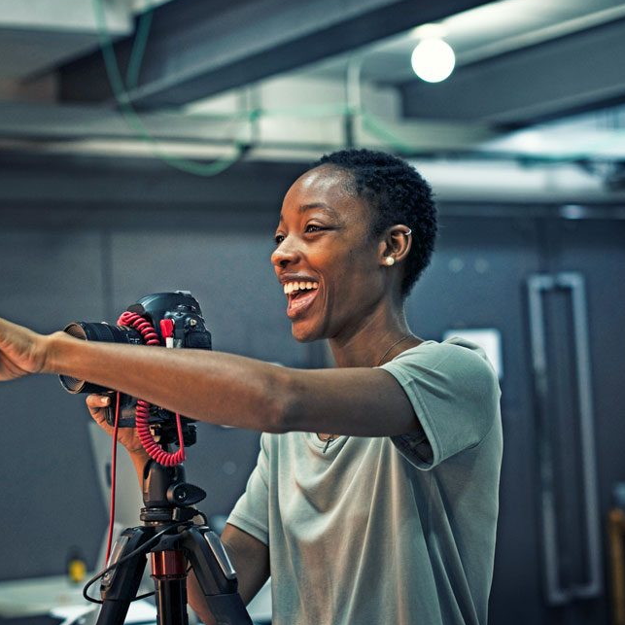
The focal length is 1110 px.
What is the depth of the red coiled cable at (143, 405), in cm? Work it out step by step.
Endpoints: (139, 314), (165, 466)
Real span: about 18.3 cm
Span in pixels = sqrt((165 - 139)^2 + (466 - 314)^2) = 154 px
Distance from the camera = focal length * real span / span in pixels = 1110 * 18.3 / 154 = 131.9 cm
